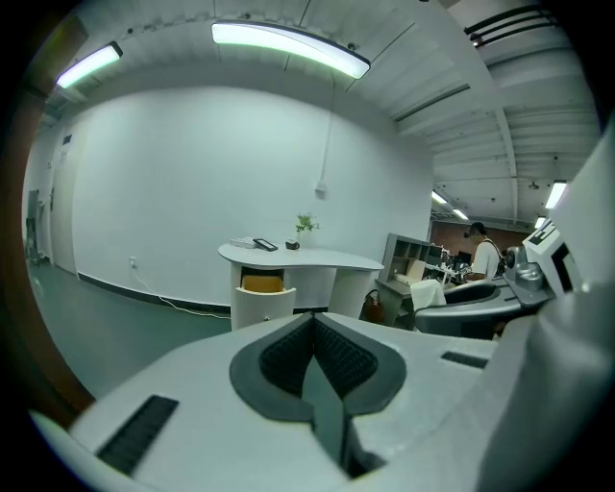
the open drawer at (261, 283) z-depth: 32.6 inches
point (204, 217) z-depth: 41.3 inches
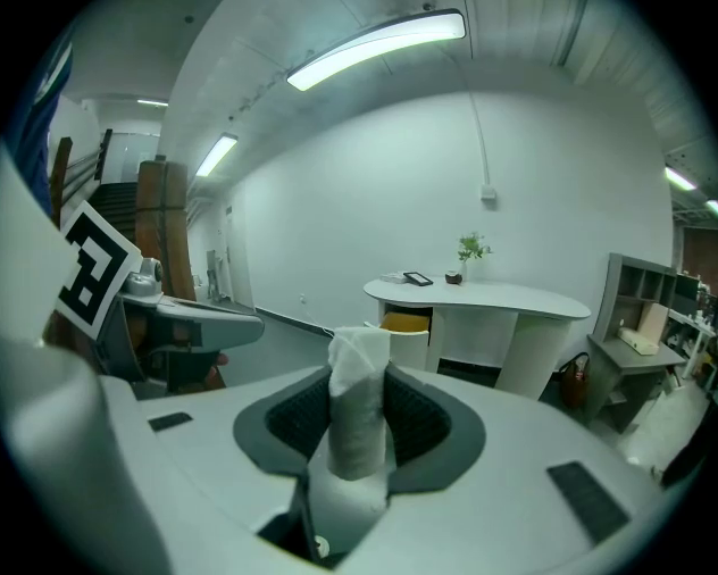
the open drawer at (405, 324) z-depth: 34.5 inches
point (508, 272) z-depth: 36.2 inches
